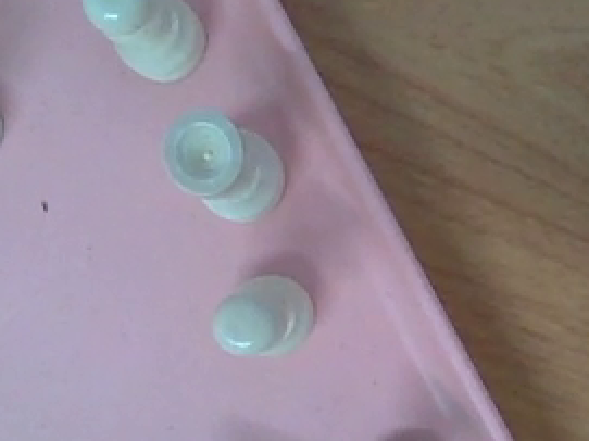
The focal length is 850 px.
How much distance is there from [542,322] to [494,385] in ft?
0.05

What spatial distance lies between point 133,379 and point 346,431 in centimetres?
4.3

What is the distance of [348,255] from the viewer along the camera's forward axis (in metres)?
0.16

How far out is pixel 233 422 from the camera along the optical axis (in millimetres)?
166

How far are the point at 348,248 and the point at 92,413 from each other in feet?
0.20

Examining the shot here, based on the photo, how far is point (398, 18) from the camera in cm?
16.9

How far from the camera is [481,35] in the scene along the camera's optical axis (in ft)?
0.55

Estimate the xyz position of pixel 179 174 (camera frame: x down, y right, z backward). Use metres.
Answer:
(-0.007, -0.018, -0.140)

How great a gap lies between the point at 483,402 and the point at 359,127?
0.192ft

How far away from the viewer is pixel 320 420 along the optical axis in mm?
163

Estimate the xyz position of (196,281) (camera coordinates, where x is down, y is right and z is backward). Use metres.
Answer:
(0.012, -0.019, -0.169)

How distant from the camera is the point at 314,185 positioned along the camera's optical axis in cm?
16.6

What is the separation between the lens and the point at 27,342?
0.17 m

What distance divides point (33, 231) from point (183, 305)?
33 millimetres

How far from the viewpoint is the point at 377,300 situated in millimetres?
162

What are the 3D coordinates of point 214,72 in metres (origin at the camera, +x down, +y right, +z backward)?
(-0.028, -0.015, -0.172)

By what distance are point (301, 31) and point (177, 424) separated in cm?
8.1

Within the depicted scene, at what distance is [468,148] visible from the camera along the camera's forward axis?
0.540 ft
